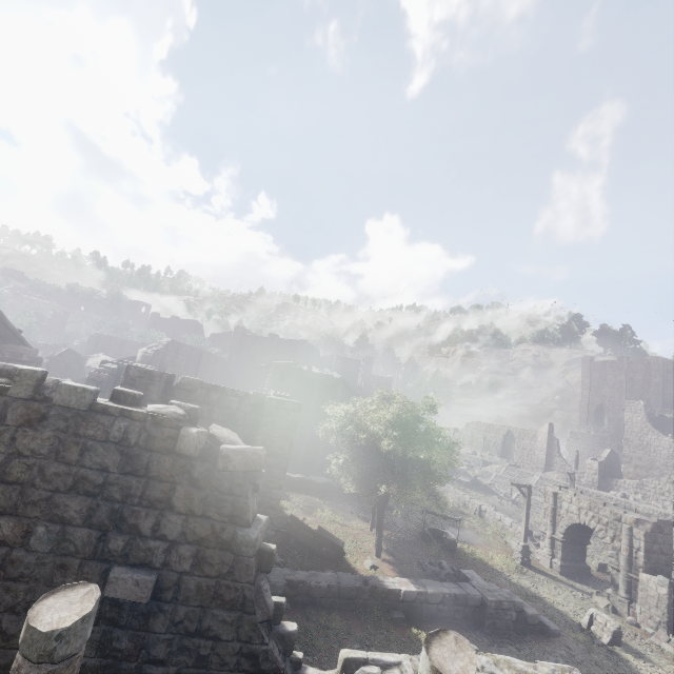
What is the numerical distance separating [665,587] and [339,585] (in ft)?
52.7

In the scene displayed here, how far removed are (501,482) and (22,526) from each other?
144 feet

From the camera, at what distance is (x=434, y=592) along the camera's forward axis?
1268 centimetres

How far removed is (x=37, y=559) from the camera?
4.94 m

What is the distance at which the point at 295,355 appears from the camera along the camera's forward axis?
156 feet

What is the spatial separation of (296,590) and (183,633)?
7848mm

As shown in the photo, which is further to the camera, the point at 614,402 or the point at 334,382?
the point at 614,402

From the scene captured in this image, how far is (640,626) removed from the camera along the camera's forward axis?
1636 centimetres

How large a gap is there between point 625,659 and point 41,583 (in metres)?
19.6

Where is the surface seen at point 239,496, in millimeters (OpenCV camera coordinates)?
(-1591, 2606, 5504)

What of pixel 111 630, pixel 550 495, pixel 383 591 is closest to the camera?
pixel 111 630

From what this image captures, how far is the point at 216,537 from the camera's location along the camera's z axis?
5.38 metres

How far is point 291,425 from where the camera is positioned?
12039 millimetres

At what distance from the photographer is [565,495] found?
21781 millimetres

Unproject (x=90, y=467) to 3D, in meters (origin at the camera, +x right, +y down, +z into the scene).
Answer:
(-3.84, 2.02, 5.24)

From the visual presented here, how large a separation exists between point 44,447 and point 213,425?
2437mm

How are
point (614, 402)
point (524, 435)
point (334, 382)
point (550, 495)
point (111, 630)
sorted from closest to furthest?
1. point (111, 630)
2. point (550, 495)
3. point (334, 382)
4. point (524, 435)
5. point (614, 402)

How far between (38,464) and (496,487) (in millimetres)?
42907

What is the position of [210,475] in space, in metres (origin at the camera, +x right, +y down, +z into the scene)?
(-2.06, 2.25, 5.48)

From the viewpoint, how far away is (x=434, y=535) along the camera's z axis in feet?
72.2

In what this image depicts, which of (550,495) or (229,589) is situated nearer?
(229,589)

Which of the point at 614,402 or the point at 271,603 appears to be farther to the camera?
the point at 614,402

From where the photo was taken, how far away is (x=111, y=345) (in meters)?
47.7
